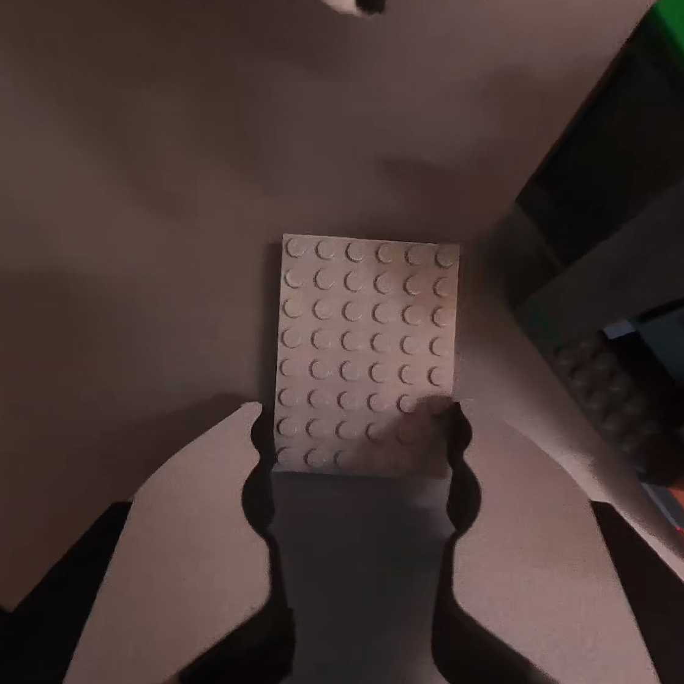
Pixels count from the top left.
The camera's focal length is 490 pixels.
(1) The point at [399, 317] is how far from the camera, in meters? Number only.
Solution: 0.143
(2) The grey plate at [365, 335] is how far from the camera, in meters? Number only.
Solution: 0.142
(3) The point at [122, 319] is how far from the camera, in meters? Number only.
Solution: 0.154
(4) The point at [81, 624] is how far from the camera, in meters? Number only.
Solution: 0.064
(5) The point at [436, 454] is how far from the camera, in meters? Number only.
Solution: 0.132
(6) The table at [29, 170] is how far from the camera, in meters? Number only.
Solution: 0.162
